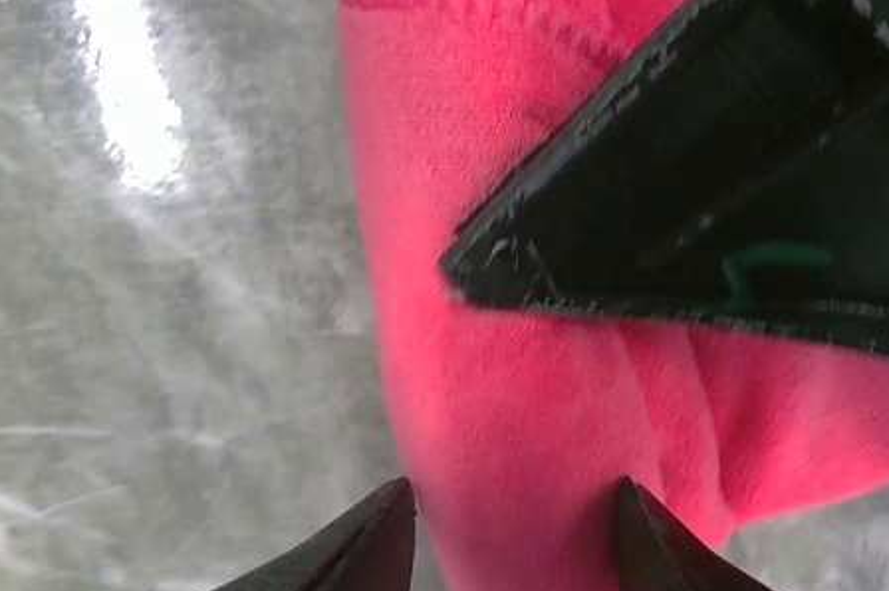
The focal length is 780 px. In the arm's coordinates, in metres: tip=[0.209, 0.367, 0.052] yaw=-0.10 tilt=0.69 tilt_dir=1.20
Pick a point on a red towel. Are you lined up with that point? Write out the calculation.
Red towel: pixel (477, 40)
Going straight down, the gripper lands at: (509, 496)
Gap right in the image ≈ -0.004 m
Gap up in the image ≈ 0.082 m
Image right, in the arm's axes = (cos(yaw), sin(yaw)) = (cos(-0.10), sin(-0.10)) = (0.995, -0.100)
Image up, in the arm's axes = (-sin(yaw), cos(yaw)) = (0.100, 0.995)
Move = gap right * image right + gap up * image up = -0.004 * (0.995, -0.100) + 0.082 * (0.100, 0.995) = (0.004, 0.082) m
New position = tip + move = (0.209, 0.367) + (0.004, 0.082) = (0.213, 0.449) m
Distance to move = sqrt(0.004^2 + 0.082^2) = 0.082 m
Lined up (within 0.02 m)? 0.082 >= 0.02, so no
